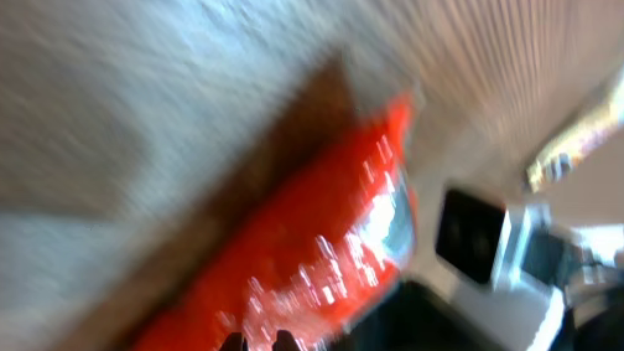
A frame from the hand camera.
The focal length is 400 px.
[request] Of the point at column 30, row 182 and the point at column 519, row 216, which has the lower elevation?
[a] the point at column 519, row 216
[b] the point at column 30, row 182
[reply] b
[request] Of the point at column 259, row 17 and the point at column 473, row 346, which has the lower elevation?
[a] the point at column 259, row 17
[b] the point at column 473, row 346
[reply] a
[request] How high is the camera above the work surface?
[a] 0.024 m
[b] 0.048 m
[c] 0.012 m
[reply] b
